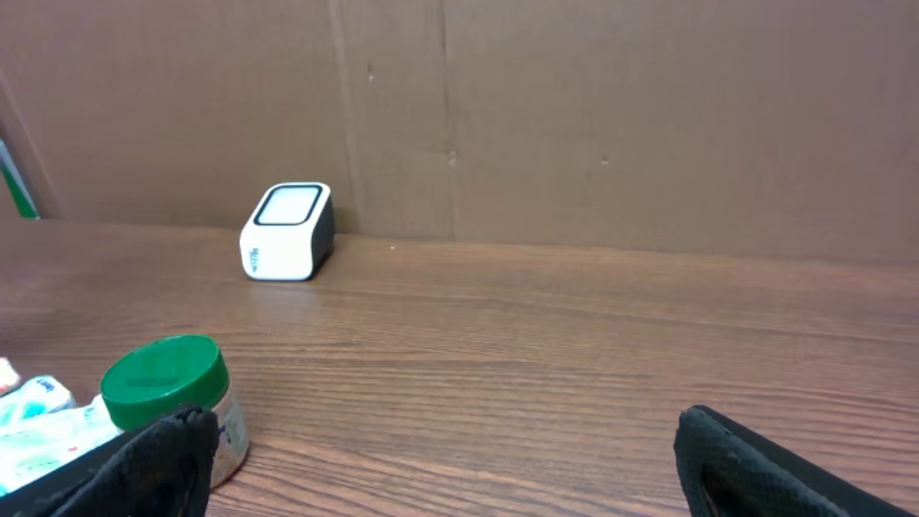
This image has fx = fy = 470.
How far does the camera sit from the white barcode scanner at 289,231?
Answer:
21.6 in
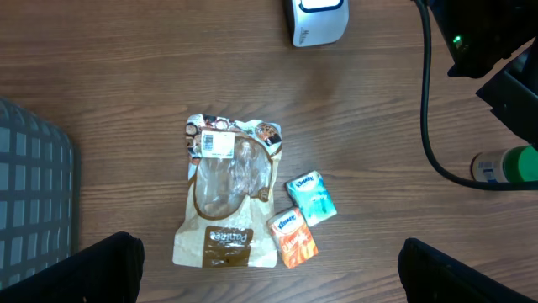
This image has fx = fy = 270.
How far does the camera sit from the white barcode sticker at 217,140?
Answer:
16.1 in
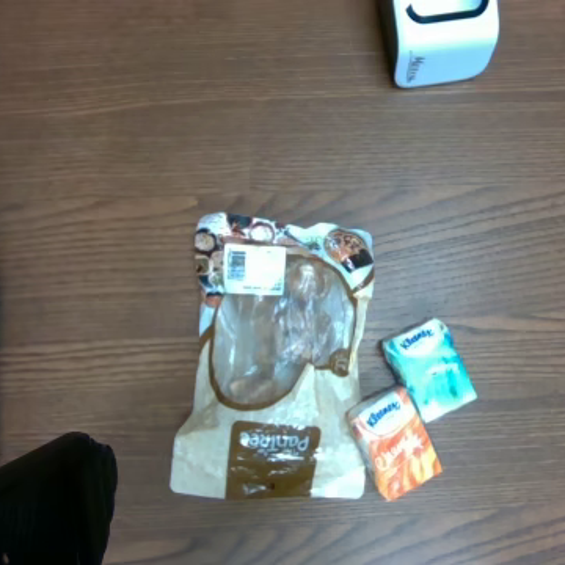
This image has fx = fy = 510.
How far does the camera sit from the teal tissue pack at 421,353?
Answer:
16.2 in
